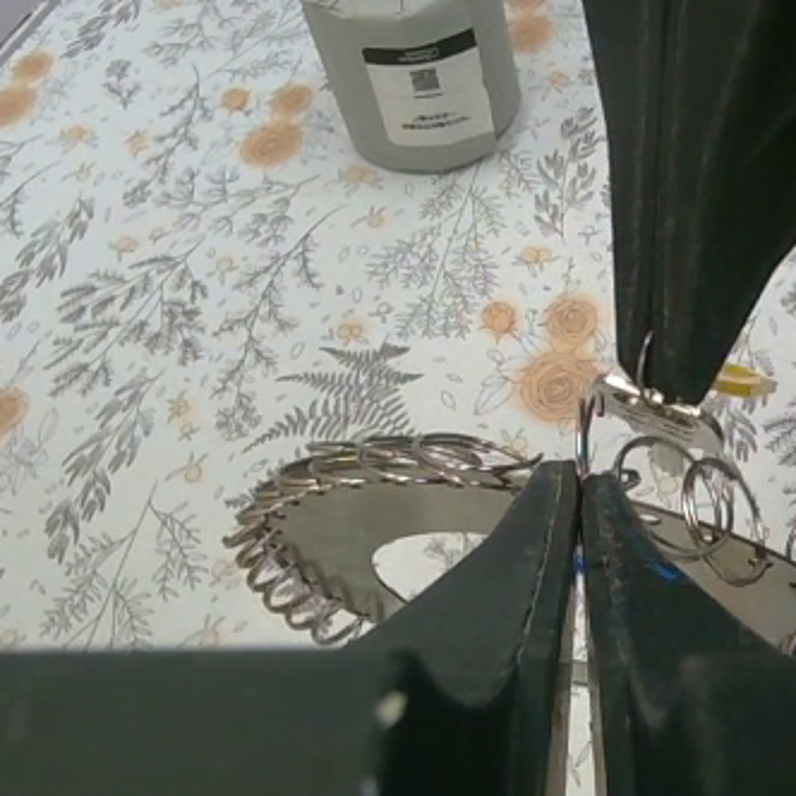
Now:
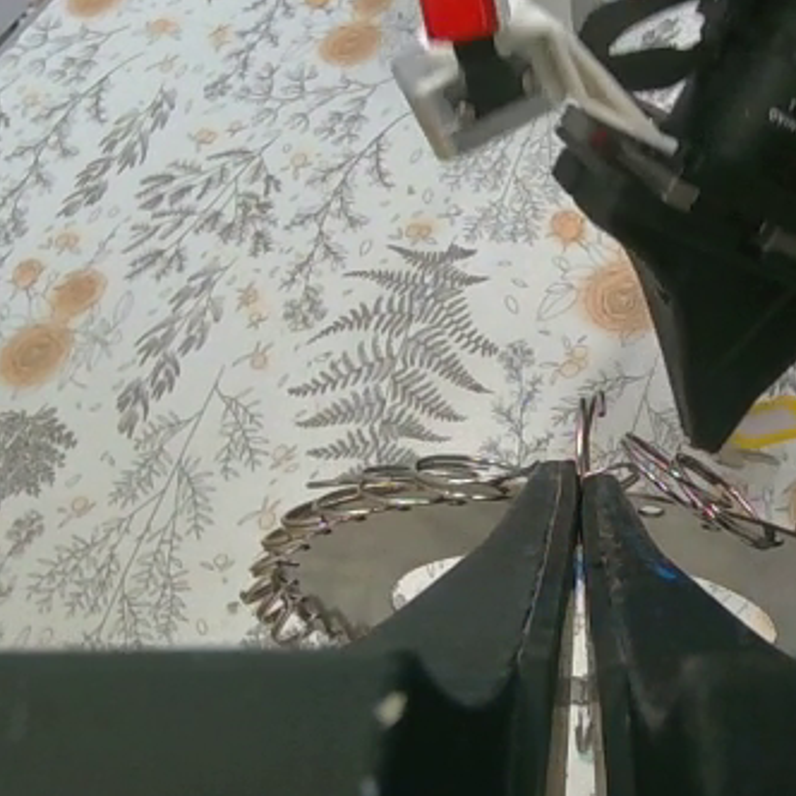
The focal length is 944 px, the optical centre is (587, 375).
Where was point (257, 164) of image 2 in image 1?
[182, 270]
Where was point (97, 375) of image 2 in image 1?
[22, 499]
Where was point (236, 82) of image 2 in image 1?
[156, 188]
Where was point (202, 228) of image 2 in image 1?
[127, 340]
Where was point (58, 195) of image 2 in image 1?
out of view
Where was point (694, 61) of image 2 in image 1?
moved
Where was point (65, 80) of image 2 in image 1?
out of view
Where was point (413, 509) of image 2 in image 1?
moved
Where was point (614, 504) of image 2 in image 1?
on the gripper
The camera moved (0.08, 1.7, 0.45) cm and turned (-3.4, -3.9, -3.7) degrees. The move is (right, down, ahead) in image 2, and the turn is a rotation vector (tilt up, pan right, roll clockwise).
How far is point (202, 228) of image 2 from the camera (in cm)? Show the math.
Match in image 1: (127, 340)
Lens distortion: small
With the camera's turn undone = (127, 340) rotated by (3.4, 3.9, 3.7) degrees = (207, 259)
Disparity in y = 259 − 228 = 31 px
Pixels from centre = 259 − 375 = -116 px
Depth = (focal length × move down − pixels from centre × move ahead) / disparity = (944 × 1.7 − (-116) × 0.45) / 31 = (1604.8 − (-52.2)) / 31 = 1657 / 31 = 53.5 cm
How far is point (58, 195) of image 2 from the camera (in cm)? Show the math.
Match in image 1: out of view, so can't triangulate
Depth ≈ 55.0 cm
